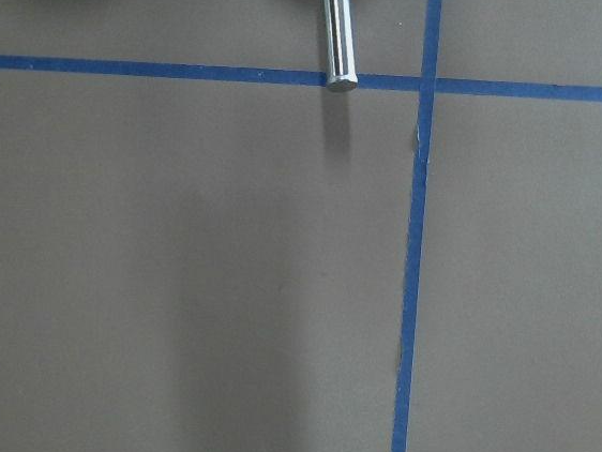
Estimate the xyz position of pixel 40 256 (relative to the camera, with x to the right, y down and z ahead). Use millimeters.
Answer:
(-192, 23, 369)

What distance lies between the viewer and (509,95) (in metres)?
0.339

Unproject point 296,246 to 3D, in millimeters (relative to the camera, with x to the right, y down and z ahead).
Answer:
(-3, 15, 354)

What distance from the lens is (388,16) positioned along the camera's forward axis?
34.4 cm

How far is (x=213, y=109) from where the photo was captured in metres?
0.356

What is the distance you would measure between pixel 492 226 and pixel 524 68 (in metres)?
0.111

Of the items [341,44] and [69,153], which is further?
[69,153]

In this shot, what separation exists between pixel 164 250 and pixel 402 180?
7.00 inches

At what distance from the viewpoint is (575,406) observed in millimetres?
341

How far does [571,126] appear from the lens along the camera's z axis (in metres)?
0.336

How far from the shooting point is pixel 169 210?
360mm

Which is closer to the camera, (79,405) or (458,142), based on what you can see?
(458,142)

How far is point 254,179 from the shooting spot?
355mm

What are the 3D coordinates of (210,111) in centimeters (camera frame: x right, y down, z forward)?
(-6.5, -8.2, 35.6)

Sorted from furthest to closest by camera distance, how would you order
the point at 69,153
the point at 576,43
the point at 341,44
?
the point at 69,153
the point at 576,43
the point at 341,44

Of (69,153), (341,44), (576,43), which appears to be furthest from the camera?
(69,153)

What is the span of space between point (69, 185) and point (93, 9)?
0.130 metres

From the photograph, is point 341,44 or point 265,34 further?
point 265,34

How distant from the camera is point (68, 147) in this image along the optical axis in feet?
1.198

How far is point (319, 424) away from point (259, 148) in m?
0.202

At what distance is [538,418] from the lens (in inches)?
13.50

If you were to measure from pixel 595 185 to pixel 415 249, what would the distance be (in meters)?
0.130

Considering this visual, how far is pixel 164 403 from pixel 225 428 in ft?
0.159
